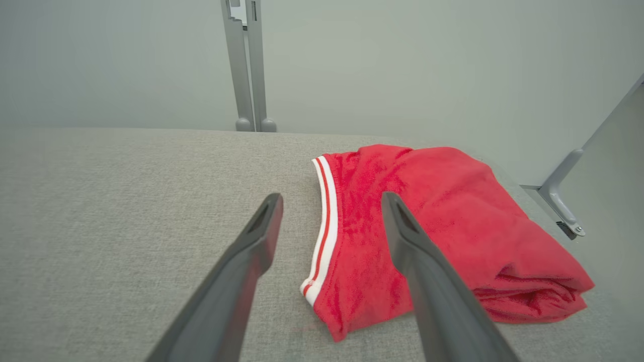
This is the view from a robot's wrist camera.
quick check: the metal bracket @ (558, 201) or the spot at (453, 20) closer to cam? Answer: the spot at (453, 20)
